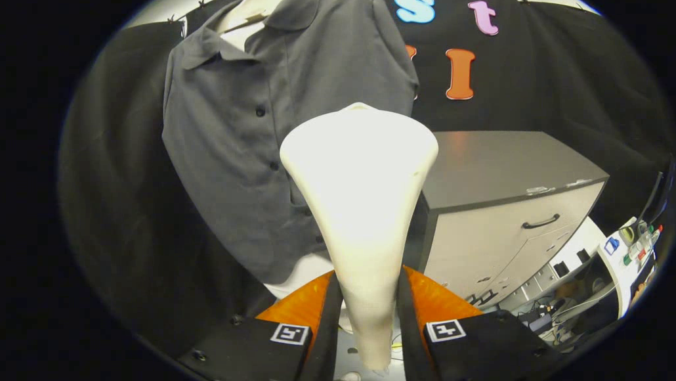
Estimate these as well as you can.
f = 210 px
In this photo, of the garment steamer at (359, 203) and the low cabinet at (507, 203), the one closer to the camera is the garment steamer.
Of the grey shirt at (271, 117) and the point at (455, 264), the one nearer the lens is the grey shirt at (271, 117).
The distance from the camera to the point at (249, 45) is 21.9 cm.
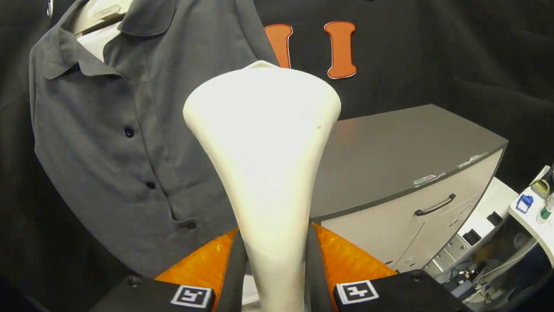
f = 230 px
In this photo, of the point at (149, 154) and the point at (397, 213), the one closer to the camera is the point at (149, 154).
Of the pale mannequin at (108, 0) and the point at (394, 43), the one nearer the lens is the pale mannequin at (108, 0).
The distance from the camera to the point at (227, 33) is 26.7 cm.
